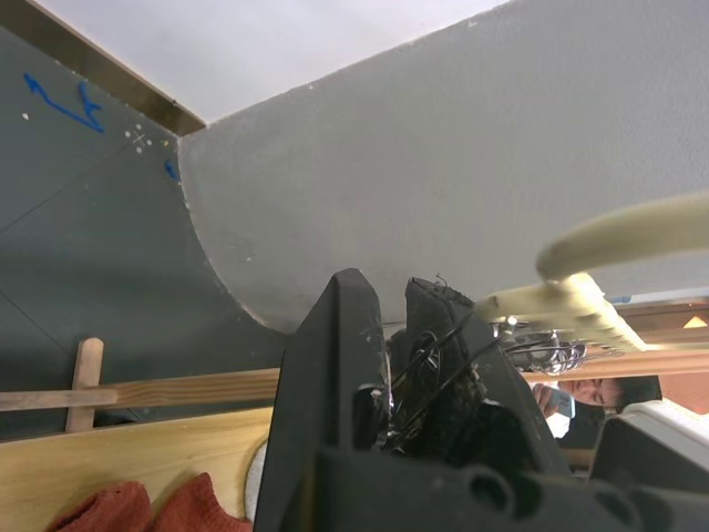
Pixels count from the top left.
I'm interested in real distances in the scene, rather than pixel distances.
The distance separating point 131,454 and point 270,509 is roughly 24 cm.
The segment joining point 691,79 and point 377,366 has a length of 73 cm.
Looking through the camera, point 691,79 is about 58 cm away.
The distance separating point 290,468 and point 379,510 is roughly 2 cm.
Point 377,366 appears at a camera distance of 7 cm.
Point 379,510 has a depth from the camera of 5 cm.
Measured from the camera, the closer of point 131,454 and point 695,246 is point 695,246.
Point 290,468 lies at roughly 6 cm from the camera.
